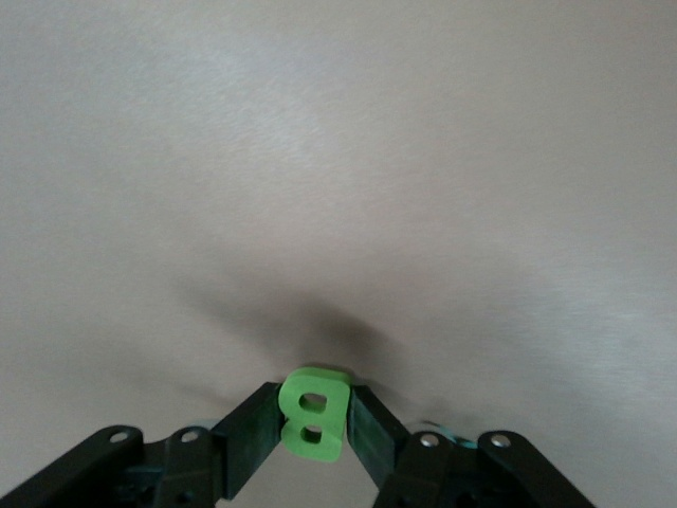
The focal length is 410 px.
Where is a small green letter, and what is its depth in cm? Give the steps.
Pixel: (313, 397)
Edge pixels: (303, 456), (318, 369)
Span in pixels = √((318 - 303)² + (456 - 369)²) = 88 px
Real span ≈ 3.1 cm
Depth = focal length × real span / span in pixels = 410 × 3.1 / 88 = 14.4 cm
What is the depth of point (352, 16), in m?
0.14
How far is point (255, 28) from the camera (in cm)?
14.6
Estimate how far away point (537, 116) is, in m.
0.15
